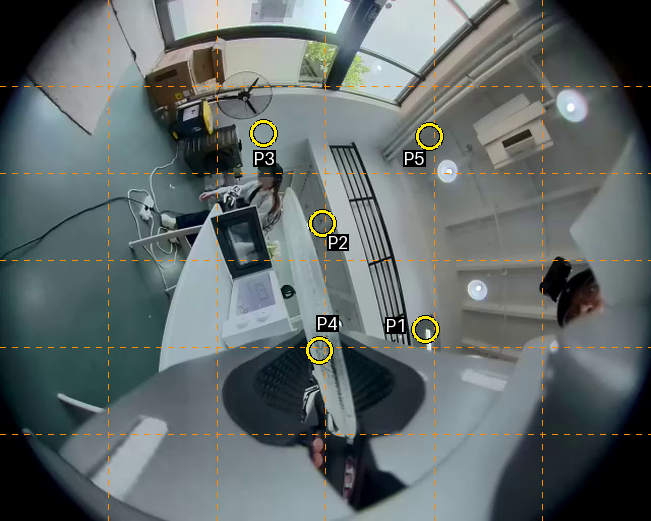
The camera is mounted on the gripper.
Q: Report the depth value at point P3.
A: 7.8 ft
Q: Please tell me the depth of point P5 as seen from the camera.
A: 8.7 ft
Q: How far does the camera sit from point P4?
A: 0.3 ft
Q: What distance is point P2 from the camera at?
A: 12.1 ft
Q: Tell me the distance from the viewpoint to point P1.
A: 11.2 ft
